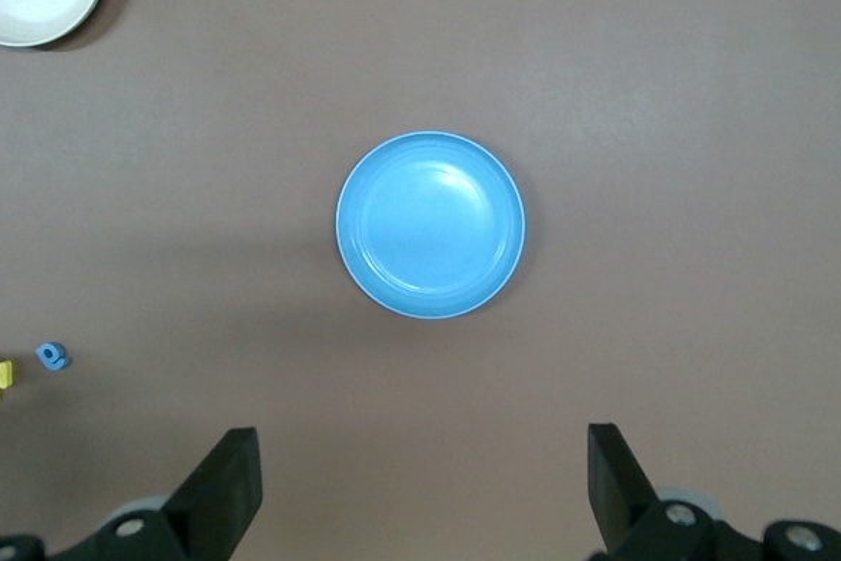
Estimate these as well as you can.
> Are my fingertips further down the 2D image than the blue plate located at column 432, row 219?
Yes.
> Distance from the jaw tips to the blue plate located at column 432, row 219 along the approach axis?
About 0.440m, forward only.
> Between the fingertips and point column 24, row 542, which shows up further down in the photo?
Point column 24, row 542 is further down in the photo.
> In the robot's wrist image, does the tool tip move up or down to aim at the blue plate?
Looks like up.
